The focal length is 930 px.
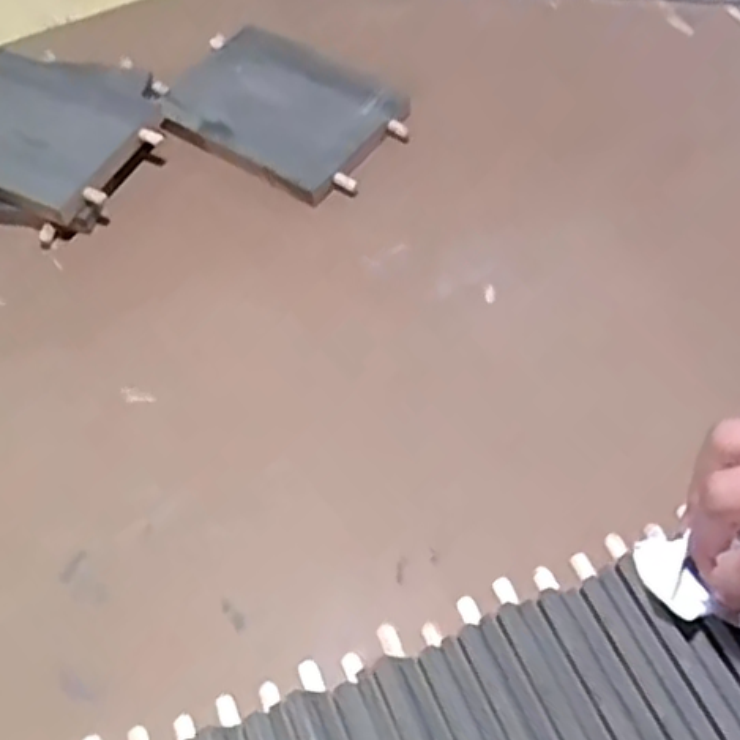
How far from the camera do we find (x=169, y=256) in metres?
0.622

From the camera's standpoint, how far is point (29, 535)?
49.8cm

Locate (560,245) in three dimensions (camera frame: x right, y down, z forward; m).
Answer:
(0.124, -0.081, 0.613)

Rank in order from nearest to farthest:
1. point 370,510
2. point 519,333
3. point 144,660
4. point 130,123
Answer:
point 144,660
point 370,510
point 519,333
point 130,123

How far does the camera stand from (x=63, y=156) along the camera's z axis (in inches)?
25.05

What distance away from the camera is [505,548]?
504 mm

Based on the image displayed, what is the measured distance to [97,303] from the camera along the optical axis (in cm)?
59.9

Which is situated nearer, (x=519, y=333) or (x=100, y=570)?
(x=100, y=570)

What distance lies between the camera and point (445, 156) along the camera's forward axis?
0.666 m

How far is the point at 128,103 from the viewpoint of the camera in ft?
2.194

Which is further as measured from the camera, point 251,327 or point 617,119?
point 617,119

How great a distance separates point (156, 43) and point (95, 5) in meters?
0.060

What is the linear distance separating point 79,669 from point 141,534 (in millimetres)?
75

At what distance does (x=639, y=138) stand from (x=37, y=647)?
0.502 meters

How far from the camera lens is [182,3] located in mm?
811

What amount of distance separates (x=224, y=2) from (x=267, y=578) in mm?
548

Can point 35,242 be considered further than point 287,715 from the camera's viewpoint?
Yes

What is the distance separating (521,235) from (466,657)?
33.5 centimetres

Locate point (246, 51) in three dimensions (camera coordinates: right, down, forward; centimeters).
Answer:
(-9.5, -24.5, 72.0)

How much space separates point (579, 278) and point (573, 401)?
88 millimetres

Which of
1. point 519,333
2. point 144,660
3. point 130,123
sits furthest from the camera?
point 130,123

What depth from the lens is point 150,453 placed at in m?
0.525

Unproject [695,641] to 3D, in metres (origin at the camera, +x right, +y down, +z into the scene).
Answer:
(0.127, 0.106, 0.366)
